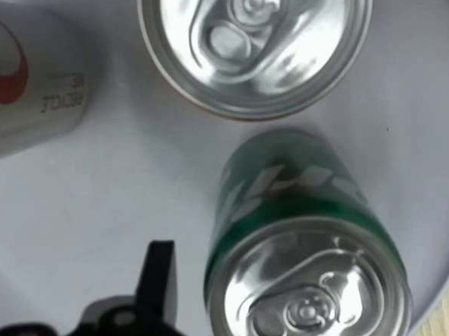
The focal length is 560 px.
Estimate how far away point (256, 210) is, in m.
0.154
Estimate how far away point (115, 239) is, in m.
0.258
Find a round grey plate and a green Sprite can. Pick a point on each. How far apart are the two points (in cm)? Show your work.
Round grey plate: at (21, 239), depth ≈ 26.1 cm
Green Sprite can: at (309, 299), depth ≈ 14.8 cm
Gap in the image plane ≈ 11.7 cm
Depth gap = 26.1 - 14.8 = 11.3 cm
Distance = √(gap in the image plane² + depth gap²) = √(11.7² + 11.3²) = 16.3 cm
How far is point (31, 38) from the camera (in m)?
0.185
